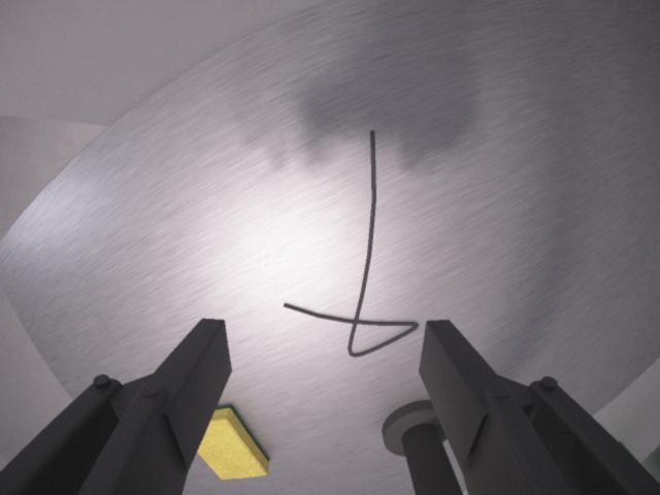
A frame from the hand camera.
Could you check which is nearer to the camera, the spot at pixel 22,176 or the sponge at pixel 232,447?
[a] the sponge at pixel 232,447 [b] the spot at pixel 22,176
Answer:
a
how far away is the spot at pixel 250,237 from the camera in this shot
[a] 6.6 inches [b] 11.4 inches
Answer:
b
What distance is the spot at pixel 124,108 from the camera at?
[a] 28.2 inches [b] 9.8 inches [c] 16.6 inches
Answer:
a
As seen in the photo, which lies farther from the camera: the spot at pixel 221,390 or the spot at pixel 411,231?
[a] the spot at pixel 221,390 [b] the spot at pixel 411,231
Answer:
b
